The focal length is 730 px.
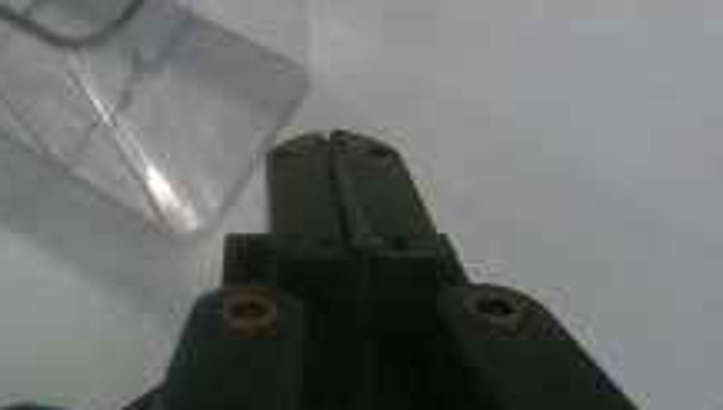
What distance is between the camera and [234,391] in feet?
0.204

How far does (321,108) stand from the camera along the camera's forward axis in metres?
0.188

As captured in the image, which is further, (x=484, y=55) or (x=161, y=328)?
(x=484, y=55)

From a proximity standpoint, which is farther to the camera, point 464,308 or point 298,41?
point 298,41

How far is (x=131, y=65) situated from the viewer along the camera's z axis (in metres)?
0.102

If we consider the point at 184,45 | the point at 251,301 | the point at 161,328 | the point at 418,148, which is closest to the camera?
the point at 251,301

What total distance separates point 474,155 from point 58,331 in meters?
0.109

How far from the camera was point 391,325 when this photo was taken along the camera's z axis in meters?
0.082

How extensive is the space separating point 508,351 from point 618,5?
0.526 ft

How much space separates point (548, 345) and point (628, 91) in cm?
13.8

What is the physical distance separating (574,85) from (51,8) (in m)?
0.141

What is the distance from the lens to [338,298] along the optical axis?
82 mm

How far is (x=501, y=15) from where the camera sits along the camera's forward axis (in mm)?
201

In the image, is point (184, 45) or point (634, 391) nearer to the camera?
point (184, 45)

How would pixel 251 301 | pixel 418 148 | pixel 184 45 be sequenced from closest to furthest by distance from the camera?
pixel 251 301 < pixel 184 45 < pixel 418 148

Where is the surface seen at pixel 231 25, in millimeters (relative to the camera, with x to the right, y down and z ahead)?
(-24, -32, 127)

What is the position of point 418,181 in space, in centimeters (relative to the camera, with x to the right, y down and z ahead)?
(1.3, -0.6, 18.1)

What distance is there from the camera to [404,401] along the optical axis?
0.083 m

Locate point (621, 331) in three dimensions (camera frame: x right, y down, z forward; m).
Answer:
(0.056, 0.027, 0.170)

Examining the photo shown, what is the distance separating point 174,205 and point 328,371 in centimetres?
9.0

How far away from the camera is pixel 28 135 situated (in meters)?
0.162

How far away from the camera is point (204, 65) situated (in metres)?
0.125
